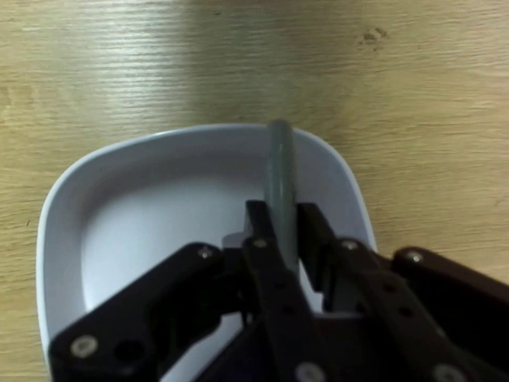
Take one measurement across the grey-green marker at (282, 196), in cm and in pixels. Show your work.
Actual span ≈ 1.3 cm
Edges: (265, 197), (295, 196)
Span in the image = √((295 - 265)² + (197 - 196)²) = 30 px
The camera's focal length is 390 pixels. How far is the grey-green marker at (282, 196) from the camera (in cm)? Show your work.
Depth = focal length · actual span / span in the image = 390 · 1.3 / 30 = 16.9 cm
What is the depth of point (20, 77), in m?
0.259
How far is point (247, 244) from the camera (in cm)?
12.8
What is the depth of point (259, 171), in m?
0.260
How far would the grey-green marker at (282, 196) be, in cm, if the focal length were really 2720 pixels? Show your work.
Depth = focal length · actual span / span in the image = 2720 · 1.3 / 30 = 117.9 cm
